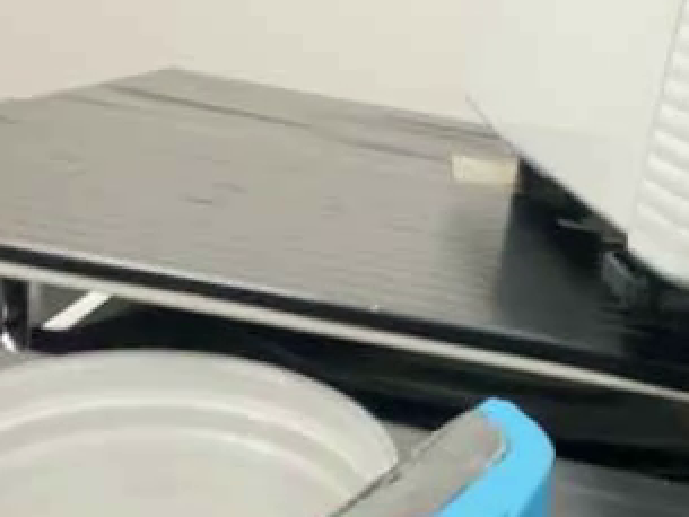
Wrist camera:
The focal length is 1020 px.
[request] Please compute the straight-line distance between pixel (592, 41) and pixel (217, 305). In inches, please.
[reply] 6.9 inches
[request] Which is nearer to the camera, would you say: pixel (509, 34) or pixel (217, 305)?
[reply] Pixel (217, 305)
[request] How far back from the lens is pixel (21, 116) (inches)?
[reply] 25.6 inches
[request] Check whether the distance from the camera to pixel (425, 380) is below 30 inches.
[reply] Yes
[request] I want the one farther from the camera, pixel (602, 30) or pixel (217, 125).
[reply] Pixel (217, 125)
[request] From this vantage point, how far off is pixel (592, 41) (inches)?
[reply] 15.6 inches
